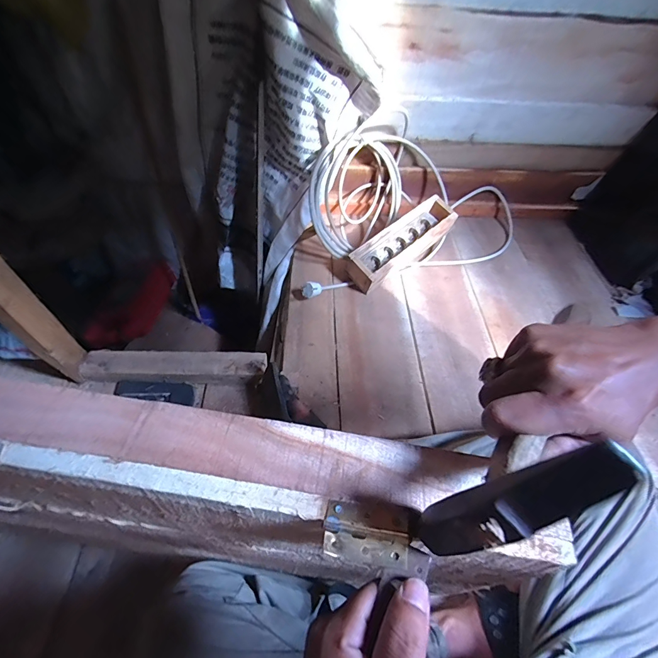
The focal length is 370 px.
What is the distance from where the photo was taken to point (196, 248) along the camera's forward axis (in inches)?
43.61

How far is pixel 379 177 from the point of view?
3.249 ft

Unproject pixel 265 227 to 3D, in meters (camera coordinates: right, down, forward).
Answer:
(-0.177, -0.282, 1.017)

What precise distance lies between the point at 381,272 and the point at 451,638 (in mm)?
643

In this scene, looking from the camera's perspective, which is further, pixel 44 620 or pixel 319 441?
pixel 44 620

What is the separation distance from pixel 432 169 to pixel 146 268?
0.999 metres

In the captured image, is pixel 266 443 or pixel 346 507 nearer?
pixel 346 507

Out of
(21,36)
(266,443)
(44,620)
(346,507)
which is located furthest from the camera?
(21,36)

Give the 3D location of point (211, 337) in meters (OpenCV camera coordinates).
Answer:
(-0.400, 0.029, 1.245)

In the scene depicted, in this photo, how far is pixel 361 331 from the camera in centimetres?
83.5

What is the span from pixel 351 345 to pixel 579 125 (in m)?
0.728

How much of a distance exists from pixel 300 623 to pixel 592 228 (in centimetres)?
125.3

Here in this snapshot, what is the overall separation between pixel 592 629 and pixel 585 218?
3.457 ft

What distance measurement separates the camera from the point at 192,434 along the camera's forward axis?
0.257 metres

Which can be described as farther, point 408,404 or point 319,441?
point 408,404

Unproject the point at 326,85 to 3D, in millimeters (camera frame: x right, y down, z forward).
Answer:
(-6, -521, 787)

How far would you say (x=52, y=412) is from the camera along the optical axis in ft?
0.849

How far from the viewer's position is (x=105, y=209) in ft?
3.584

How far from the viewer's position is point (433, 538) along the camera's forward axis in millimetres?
214

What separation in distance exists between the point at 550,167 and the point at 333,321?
0.702m

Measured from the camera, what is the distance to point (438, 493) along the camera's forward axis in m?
0.243

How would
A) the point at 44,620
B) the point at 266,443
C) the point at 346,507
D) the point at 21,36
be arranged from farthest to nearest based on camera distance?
the point at 21,36 > the point at 44,620 > the point at 266,443 > the point at 346,507

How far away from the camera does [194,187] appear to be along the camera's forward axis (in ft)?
3.185
